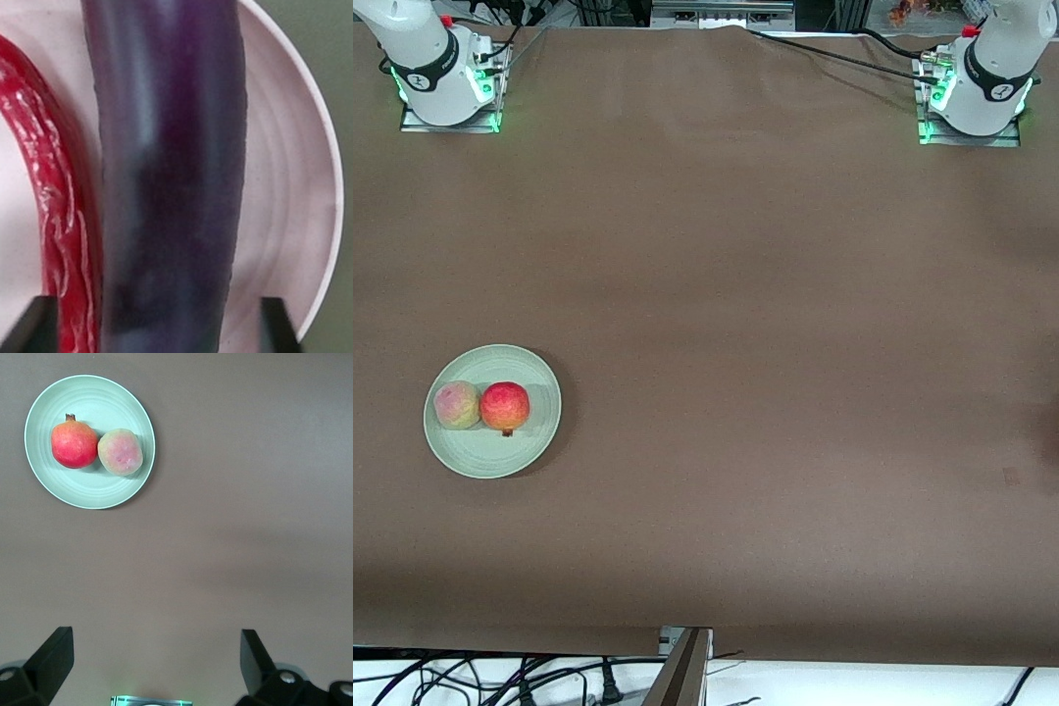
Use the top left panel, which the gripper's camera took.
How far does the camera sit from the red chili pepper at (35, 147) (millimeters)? 167
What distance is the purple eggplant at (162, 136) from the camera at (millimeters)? 119
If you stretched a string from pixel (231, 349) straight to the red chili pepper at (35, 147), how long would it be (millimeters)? 111
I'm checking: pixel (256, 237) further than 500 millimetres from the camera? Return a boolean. false
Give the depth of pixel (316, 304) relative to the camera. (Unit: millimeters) 190
